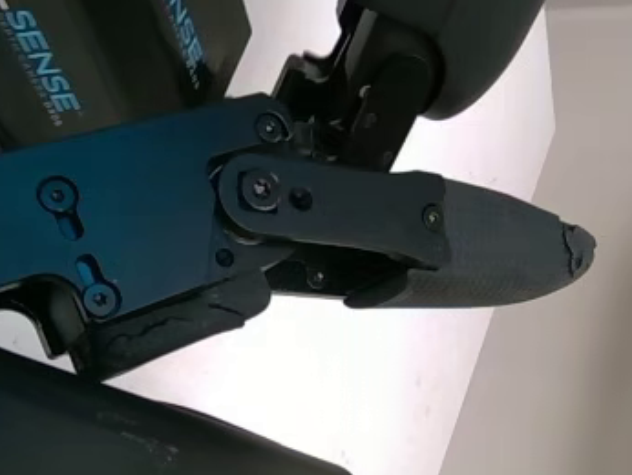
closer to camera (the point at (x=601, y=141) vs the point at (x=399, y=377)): The point at (x=399, y=377)
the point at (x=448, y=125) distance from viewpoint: 626mm
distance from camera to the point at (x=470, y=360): 779mm
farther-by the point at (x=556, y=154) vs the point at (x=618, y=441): 242mm
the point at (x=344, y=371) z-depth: 503mm
